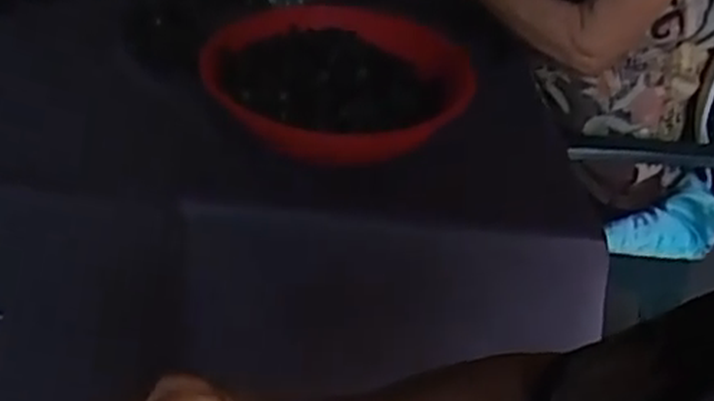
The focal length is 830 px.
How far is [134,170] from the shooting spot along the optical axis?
1.006 meters

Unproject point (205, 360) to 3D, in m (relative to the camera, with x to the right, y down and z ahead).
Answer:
(-0.126, 0.132, 0.683)

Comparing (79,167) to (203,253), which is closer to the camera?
(203,253)

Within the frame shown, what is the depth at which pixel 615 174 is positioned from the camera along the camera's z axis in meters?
0.977

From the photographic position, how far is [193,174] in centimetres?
99.0

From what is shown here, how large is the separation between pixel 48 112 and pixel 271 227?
1.532 feet

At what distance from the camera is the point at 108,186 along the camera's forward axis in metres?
1.027

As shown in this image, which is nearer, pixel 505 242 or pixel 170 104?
pixel 505 242

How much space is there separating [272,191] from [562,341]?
408mm

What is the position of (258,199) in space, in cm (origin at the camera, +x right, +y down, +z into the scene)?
(-12.0, -0.2, 100.5)

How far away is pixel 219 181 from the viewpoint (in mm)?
995

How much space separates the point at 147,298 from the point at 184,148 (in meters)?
0.345

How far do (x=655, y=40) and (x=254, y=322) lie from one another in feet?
1.767

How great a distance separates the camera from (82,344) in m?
0.652

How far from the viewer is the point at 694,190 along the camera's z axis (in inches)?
40.65

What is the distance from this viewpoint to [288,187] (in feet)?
3.270

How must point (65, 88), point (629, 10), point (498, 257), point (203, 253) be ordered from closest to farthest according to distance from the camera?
point (203, 253), point (498, 257), point (629, 10), point (65, 88)

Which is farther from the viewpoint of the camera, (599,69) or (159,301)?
(599,69)

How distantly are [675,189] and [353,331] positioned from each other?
0.552 metres

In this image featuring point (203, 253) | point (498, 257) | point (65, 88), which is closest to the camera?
point (203, 253)

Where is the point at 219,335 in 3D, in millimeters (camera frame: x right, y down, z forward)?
(-112, 111, 674)

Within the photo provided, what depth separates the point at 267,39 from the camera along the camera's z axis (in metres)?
0.808

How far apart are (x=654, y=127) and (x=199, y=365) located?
0.572 meters
